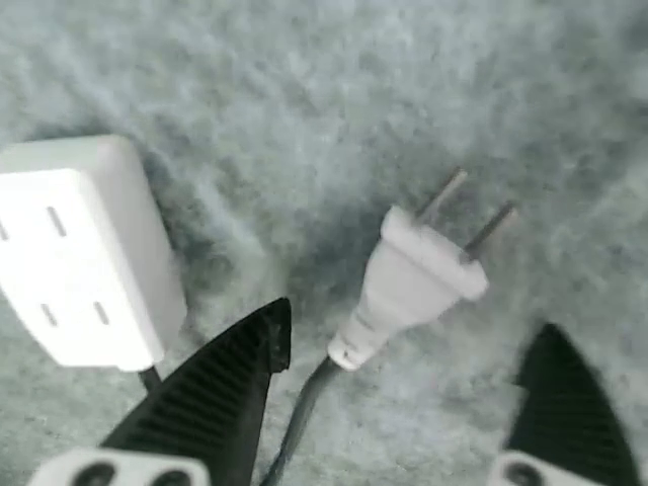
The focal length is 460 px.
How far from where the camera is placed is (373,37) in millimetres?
77

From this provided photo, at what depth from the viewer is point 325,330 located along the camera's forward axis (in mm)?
129

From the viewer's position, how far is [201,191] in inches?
4.01

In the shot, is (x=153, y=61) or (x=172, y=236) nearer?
(x=153, y=61)

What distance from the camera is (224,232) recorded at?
10.9cm

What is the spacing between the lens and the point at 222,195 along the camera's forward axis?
102mm

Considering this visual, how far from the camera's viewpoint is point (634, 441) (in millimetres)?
150

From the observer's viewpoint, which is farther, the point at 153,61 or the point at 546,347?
the point at 546,347

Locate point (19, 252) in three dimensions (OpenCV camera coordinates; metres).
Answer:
(-0.062, 0.002, 0.091)

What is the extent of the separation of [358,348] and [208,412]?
42 millimetres

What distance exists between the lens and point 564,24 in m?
0.073

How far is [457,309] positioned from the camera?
0.390 feet

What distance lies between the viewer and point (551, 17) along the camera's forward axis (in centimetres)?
7.3

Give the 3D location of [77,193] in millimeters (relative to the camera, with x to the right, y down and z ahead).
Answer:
(-47, -9, 84)

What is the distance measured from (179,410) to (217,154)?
5.1 cm

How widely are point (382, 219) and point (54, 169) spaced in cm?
6.5

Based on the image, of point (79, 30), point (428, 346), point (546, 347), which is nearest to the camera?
point (79, 30)

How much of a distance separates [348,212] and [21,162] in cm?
6.5

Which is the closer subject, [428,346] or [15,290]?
[15,290]

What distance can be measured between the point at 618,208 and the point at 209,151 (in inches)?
3.35

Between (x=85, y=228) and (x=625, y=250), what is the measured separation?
11.2 centimetres

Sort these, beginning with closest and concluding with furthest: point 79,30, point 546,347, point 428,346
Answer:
1. point 79,30
2. point 546,347
3. point 428,346

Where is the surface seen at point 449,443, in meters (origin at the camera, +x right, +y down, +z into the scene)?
(0.041, 0.071, 0.162)
